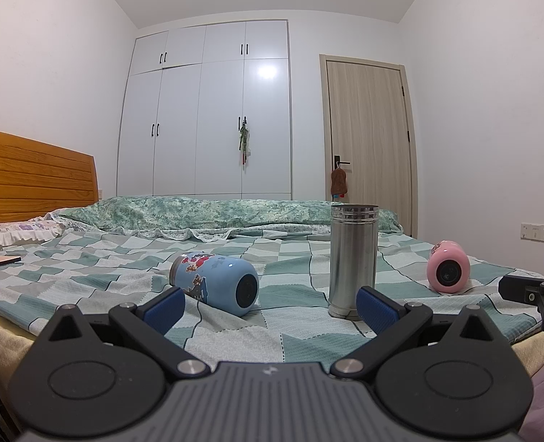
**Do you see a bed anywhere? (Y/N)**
Y

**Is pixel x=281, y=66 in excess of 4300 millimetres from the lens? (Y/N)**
N

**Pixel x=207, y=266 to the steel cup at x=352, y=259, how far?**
187 millimetres

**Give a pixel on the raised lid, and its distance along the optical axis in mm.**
I can't tell, because I don't see any raised lid.

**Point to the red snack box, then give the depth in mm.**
I'd need a view that shows the red snack box, and this one doesn't.

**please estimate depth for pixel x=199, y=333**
267 millimetres

